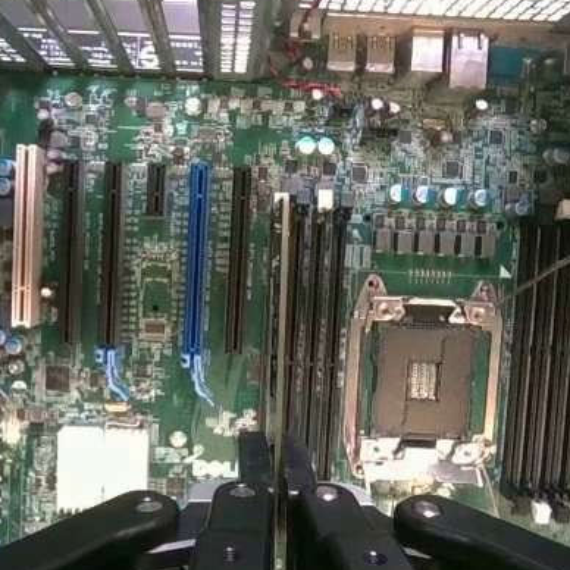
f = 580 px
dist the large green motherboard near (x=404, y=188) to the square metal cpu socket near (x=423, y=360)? 85 mm.
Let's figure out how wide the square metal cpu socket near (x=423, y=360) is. 48 mm.
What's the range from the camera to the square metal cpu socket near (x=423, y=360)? 286 mm.
